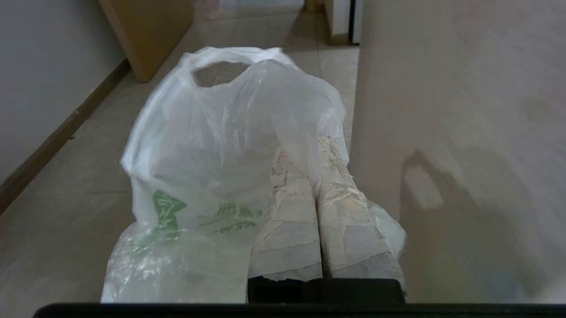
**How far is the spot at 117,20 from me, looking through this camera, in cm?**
140.8

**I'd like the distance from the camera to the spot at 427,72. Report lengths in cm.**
27.5

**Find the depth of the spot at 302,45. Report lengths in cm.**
185.0

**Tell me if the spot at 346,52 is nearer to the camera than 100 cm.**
no

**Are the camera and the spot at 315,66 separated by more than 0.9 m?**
yes

